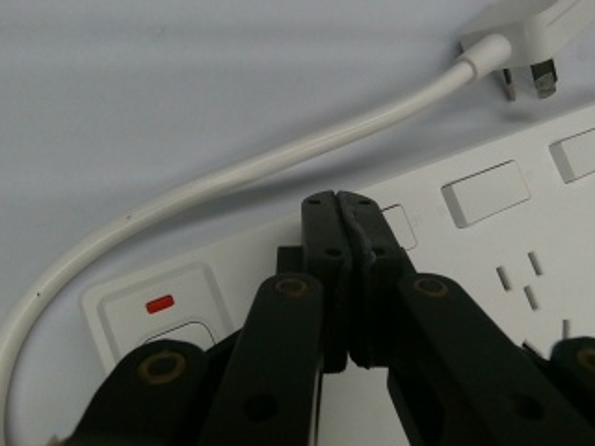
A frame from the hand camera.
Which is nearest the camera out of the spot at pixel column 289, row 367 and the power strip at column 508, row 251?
the spot at pixel column 289, row 367
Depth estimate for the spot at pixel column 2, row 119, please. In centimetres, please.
12.7 cm
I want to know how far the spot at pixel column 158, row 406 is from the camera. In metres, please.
0.052 m
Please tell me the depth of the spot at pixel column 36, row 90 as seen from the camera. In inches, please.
5.1 in
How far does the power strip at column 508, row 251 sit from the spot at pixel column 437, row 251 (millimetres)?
24 mm
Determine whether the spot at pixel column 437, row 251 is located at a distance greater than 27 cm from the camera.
no
